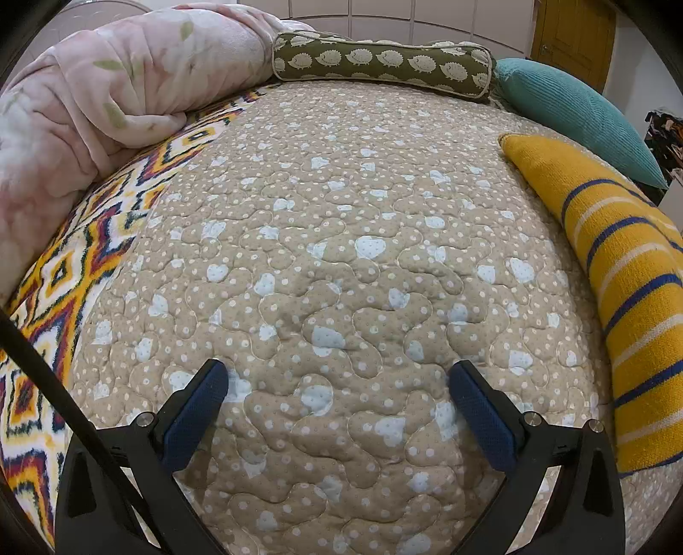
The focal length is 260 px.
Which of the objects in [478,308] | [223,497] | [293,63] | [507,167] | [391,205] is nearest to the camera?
[223,497]

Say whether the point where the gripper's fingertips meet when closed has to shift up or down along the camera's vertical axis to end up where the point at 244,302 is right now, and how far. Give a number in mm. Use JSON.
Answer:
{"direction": "up", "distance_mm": 27}

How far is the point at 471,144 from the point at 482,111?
156mm

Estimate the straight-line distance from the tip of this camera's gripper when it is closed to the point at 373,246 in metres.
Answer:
0.060

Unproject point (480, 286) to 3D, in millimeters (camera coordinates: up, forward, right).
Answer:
(0, 124, 74)

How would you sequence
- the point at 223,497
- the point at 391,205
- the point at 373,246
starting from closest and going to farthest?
the point at 223,497 < the point at 373,246 < the point at 391,205

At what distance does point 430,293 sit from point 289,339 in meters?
0.070

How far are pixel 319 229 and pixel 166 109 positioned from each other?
34.4cm

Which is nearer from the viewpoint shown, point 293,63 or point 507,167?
point 507,167

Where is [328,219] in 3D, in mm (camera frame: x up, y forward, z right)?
(40, 152, -7)

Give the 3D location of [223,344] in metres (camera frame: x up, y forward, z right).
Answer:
(-0.026, 0.107, -0.052)

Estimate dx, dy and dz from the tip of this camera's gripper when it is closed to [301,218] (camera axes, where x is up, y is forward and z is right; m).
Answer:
(0.075, 0.021, -0.023)

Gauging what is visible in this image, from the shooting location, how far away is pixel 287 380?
0.100 m

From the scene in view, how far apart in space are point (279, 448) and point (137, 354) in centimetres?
8.5

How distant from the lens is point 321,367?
0.338ft

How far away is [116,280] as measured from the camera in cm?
12.5

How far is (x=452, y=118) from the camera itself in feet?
0.886

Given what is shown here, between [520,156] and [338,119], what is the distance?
19.3 centimetres

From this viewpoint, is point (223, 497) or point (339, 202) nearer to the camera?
point (223, 497)

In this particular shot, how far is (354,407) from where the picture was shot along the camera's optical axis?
94mm

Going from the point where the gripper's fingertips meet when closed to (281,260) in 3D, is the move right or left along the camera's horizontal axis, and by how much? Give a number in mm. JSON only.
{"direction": "left", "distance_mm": 30}

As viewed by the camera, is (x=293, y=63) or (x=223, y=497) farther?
(x=293, y=63)

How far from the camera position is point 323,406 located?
94 millimetres

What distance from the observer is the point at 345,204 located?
0.524ft

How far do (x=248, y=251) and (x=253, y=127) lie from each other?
0.639 ft

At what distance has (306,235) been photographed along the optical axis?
144 millimetres

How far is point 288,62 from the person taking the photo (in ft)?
1.092
